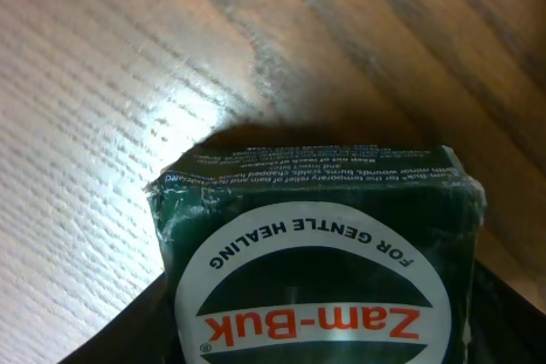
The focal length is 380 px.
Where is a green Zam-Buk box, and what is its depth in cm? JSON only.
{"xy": [317, 235], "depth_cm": 6.4}
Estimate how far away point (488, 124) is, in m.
0.086
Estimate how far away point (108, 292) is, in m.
0.111
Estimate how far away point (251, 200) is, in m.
0.063
